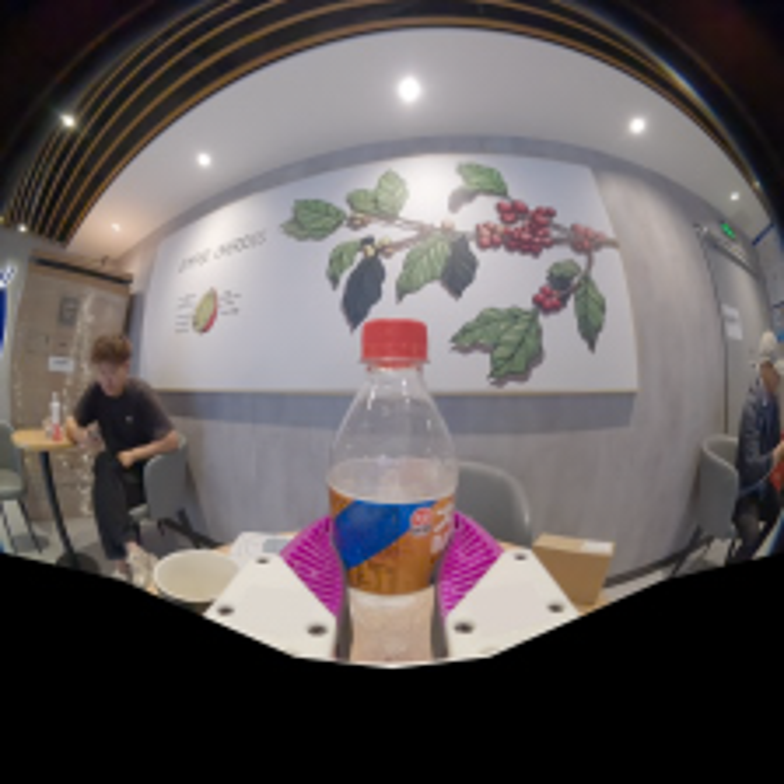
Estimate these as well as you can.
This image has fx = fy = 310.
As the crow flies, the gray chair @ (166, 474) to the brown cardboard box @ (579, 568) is 1788 mm.
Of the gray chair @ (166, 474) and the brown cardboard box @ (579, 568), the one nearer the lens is the brown cardboard box.
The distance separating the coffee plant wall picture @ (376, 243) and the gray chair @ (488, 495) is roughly 1160 mm.
